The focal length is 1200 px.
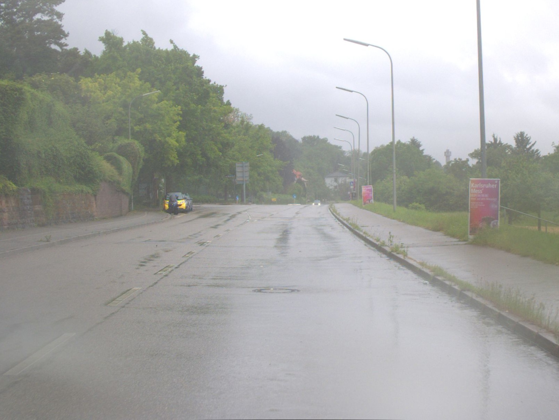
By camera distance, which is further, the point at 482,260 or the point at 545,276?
the point at 482,260

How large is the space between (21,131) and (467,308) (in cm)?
3363

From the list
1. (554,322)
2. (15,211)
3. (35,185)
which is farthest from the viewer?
(35,185)

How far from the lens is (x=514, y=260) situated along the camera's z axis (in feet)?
75.7

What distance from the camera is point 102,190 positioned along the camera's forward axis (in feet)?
191

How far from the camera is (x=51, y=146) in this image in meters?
50.5

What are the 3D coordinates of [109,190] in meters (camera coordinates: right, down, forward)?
(-8.46, -0.97, 59.58)

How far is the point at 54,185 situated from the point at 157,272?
87.3 feet

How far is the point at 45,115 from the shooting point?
51.2 m

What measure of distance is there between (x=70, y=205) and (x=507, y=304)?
123 feet

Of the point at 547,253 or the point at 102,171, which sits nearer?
the point at 547,253

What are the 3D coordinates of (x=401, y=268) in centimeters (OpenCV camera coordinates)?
(246, 116, 2400)

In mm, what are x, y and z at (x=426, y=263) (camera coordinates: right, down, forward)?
(2886, 1049, 23520)

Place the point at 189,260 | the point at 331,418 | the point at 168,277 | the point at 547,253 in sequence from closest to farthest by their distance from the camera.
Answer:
the point at 331,418, the point at 168,277, the point at 547,253, the point at 189,260

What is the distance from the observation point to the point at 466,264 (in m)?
22.9

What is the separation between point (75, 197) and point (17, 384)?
43.0 m

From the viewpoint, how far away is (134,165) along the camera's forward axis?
71.1 meters

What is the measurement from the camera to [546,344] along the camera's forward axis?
1181 cm

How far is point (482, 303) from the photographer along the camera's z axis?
1554 cm

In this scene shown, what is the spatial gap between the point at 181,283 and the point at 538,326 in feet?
26.9

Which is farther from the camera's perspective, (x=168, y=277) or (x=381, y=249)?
(x=381, y=249)

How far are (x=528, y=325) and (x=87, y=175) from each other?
4688 cm

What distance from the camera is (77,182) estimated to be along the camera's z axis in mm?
55965
